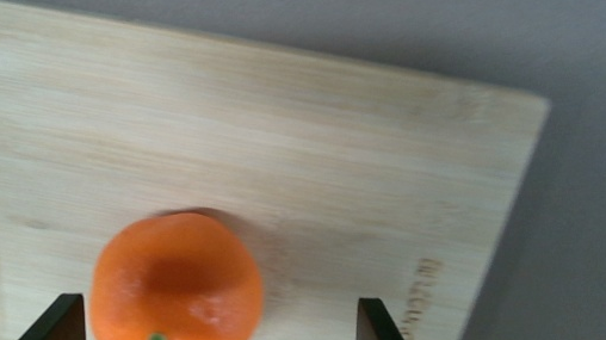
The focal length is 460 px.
Input: On which side of the orange at (x=177, y=295) does the gripper appear in the picture, right or left?
Output: right
Input: Is 0.03 m of forward travel enough to carry the fingertips beyond the point where they line up with the orange at (x=177, y=295)? Reply YES or NO.
Output: YES
